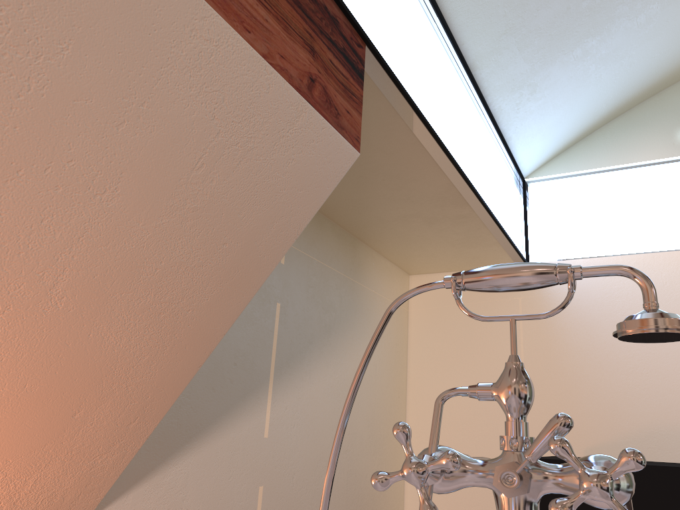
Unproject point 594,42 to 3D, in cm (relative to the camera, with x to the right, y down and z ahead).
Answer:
(133, -123, 308)

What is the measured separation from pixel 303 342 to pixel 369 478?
1.03m

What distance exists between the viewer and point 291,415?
2626 mm

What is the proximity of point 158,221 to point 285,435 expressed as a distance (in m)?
1.57

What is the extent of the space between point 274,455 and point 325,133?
154 cm

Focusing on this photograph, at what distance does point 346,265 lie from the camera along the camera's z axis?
10.7 feet

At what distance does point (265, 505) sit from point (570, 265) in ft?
6.92

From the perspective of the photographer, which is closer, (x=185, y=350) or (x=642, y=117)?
(x=185, y=350)

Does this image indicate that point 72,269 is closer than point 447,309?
Yes

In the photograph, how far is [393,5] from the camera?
210 cm

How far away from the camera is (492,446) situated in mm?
3537

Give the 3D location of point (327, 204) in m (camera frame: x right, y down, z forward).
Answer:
(-0.06, -0.37, 2.92)

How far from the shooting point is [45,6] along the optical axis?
888 mm

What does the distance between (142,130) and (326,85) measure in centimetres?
53

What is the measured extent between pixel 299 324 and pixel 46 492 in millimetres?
1423

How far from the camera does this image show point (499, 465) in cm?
57

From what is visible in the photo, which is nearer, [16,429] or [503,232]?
[16,429]

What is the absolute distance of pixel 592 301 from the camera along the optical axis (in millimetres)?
3499

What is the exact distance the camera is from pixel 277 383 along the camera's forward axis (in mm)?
2548

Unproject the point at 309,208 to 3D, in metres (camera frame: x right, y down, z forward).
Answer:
(-0.08, -0.19, 1.56)

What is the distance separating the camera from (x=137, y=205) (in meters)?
1.18

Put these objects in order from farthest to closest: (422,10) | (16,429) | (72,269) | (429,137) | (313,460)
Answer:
(313,460) > (422,10) > (429,137) > (16,429) > (72,269)

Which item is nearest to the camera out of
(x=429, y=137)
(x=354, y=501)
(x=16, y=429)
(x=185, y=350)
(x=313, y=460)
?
(x=16, y=429)
